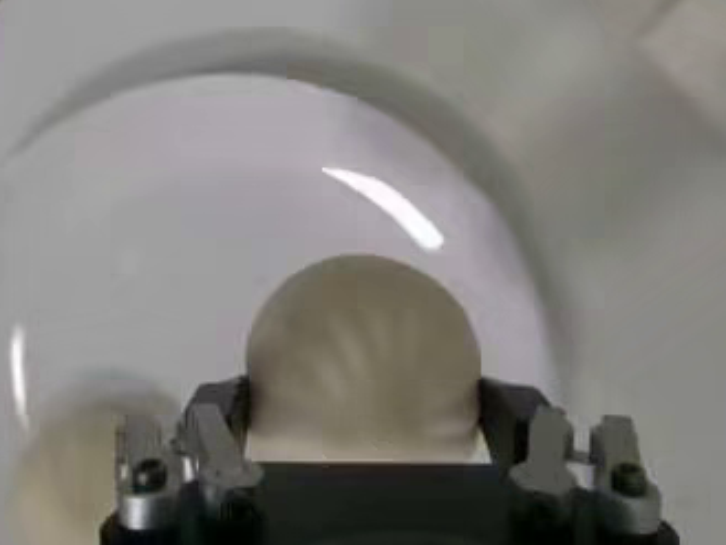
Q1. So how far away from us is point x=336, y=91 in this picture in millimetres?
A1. Approximately 341 mm

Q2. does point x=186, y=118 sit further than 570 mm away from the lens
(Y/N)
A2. N

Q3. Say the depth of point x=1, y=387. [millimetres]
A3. Approximately 369 mm

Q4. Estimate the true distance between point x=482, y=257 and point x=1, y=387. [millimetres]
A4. Approximately 253 mm

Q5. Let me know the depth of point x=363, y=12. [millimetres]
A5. Approximately 360 mm

